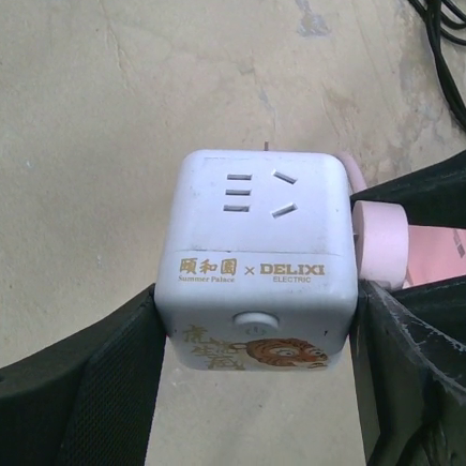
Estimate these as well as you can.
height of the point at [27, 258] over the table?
It's 0 millimeters up.
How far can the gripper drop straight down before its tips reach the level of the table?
The drop is 125 millimeters.
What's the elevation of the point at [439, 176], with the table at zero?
It's 154 millimeters up.
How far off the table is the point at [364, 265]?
It's 144 millimeters up.
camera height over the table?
It's 254 millimeters up.
